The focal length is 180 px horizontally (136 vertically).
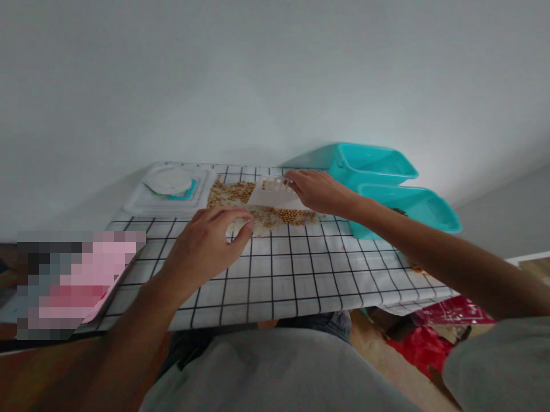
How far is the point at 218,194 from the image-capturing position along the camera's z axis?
1.361ft

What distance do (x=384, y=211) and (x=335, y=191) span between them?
0.07 m

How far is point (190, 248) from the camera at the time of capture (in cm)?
21.5

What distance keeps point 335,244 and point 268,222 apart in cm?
15.2

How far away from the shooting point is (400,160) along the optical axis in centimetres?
43.0

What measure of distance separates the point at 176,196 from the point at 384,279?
47.5cm

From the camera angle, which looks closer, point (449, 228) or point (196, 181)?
point (449, 228)

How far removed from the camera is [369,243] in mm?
371

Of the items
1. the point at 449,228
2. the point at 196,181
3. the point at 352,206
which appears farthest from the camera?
the point at 196,181

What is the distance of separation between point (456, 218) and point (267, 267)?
1.249 ft

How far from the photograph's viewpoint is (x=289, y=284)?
309 millimetres

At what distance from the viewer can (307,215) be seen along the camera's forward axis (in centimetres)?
40.3

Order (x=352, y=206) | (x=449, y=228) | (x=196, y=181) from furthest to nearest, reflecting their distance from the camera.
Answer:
(x=196, y=181) > (x=449, y=228) > (x=352, y=206)

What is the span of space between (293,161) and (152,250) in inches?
16.35

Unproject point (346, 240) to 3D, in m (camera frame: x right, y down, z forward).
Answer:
(0.155, 0.098, 0.374)

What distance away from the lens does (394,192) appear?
0.41 meters

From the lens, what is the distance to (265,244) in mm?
359

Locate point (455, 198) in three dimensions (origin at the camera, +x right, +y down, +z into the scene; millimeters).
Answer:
(778, -43, 700)

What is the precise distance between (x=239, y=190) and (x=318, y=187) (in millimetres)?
221

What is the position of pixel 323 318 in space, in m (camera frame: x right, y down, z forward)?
(0.118, 0.366, 0.430)

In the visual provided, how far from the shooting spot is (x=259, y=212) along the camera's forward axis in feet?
1.28

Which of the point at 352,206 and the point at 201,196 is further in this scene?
the point at 201,196
